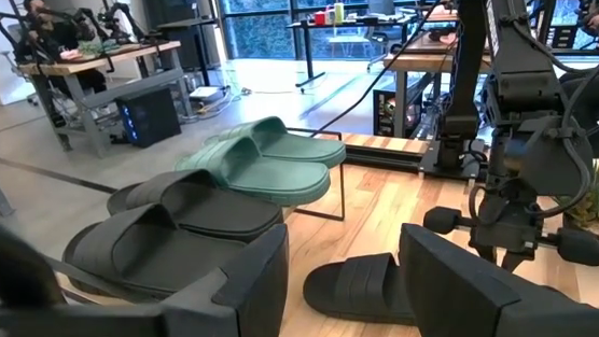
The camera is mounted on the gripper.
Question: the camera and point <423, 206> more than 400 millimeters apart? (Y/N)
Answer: Y

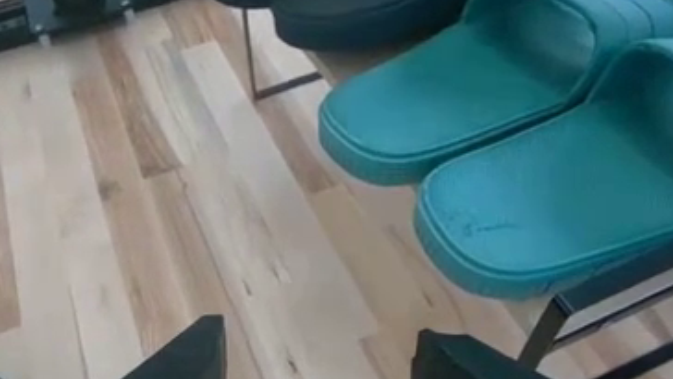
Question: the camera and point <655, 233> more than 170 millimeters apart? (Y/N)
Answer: Y

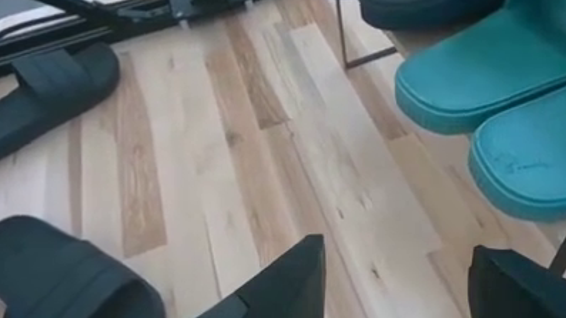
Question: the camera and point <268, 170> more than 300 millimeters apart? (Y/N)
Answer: Y

